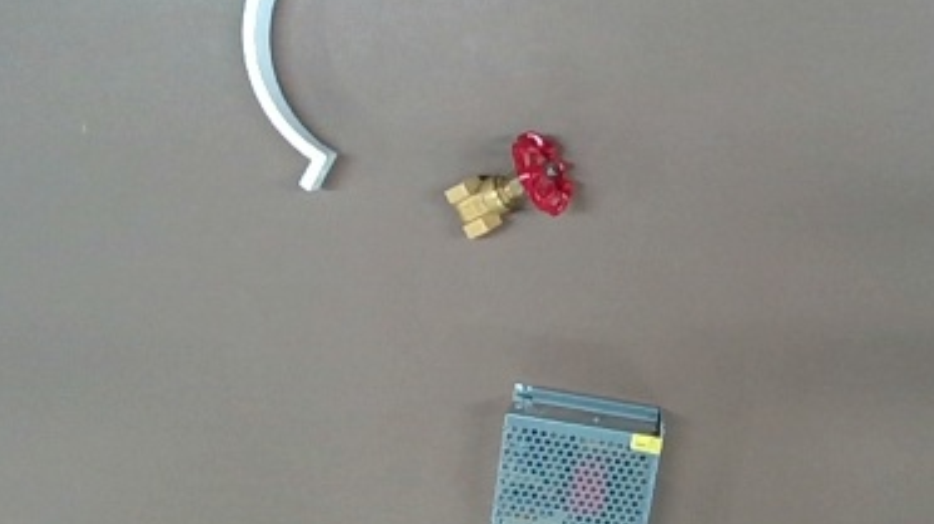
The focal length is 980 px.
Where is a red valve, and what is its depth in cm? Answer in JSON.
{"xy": [541, 166], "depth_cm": 56.8}
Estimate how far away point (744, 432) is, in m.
0.638
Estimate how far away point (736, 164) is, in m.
0.600
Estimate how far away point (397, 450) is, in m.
0.656
